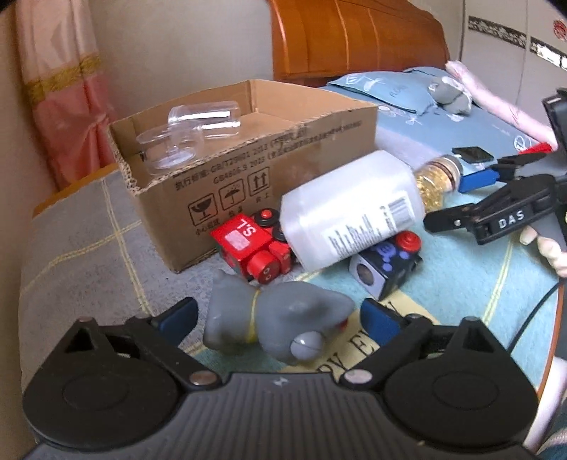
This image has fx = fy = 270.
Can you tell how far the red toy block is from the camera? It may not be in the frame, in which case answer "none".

approximately 0.172 metres

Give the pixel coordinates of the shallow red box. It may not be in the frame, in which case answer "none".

none

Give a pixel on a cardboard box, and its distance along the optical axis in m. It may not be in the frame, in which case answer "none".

(x=269, y=166), 0.192 metres

